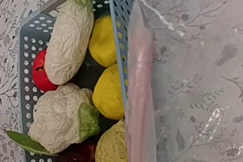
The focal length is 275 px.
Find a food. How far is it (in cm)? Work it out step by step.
Location: (109, 93)
Endpoints: (103, 71), (109, 119)
Span in the image = √((109 - 103)² + (119 - 71)²) = 48 px
Real span ≈ 6.0 cm
Depth = focal length · real span / span in the image = 275 · 6.0 / 48 = 34.4 cm
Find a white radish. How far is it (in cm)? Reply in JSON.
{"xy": [70, 39], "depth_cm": 34.1}
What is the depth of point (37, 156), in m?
0.384
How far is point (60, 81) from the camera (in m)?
0.370
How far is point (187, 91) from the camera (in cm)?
33.9
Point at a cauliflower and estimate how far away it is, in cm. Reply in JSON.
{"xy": [60, 117], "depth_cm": 33.5}
